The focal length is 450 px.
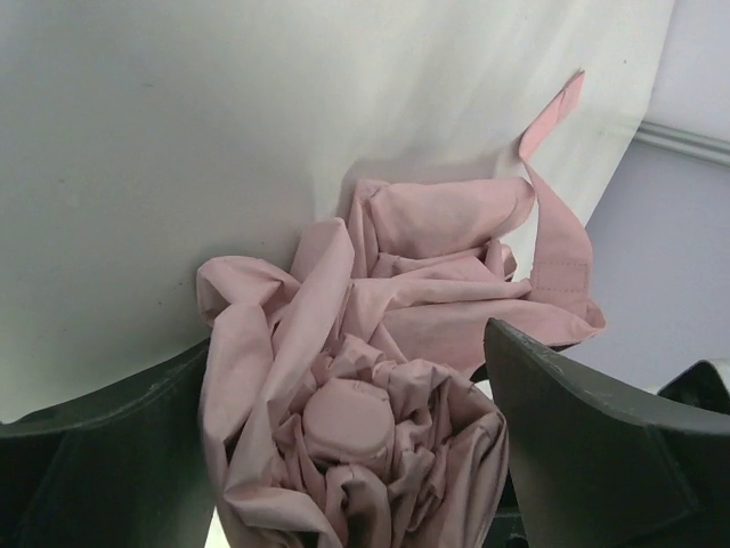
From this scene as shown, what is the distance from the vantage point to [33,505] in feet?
0.188

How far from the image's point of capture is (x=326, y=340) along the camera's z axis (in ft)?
0.441

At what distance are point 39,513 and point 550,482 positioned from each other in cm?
9.0

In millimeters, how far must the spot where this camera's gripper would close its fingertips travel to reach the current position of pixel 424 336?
32

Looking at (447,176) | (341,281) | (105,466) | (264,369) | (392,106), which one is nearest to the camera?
(105,466)

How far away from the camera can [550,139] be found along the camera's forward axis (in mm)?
338

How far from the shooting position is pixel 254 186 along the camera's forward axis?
129 millimetres

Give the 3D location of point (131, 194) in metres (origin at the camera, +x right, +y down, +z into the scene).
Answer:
(-0.054, -0.018, 0.100)

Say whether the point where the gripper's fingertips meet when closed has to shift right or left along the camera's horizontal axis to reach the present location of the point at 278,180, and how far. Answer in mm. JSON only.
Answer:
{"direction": "left", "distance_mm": 26}

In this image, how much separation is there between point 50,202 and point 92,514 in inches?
2.33

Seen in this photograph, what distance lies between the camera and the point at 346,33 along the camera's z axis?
130 millimetres

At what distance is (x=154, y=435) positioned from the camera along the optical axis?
0.084m

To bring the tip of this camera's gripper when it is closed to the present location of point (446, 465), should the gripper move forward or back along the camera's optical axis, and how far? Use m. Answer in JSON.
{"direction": "back", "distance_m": 0.032}

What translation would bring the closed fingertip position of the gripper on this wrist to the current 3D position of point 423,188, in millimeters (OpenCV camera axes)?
(24, -54, 35)

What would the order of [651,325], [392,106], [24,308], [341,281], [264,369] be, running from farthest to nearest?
[651,325]
[392,106]
[341,281]
[264,369]
[24,308]

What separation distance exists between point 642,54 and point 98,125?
0.563 metres

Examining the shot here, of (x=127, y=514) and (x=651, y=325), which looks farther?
(x=651, y=325)

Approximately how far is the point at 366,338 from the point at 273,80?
82 millimetres

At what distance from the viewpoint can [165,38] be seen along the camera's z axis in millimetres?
91

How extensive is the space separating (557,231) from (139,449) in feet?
0.658

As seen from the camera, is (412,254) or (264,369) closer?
(264,369)

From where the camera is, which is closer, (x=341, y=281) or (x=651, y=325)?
(x=341, y=281)

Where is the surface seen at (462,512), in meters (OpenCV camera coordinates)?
(0.023, 0.060, 0.111)

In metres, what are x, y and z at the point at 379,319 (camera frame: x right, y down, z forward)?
(0.003, 0.015, 0.153)

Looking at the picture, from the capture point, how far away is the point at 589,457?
76 mm

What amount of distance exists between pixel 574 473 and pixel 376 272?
10.8cm

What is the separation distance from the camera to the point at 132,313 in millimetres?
114
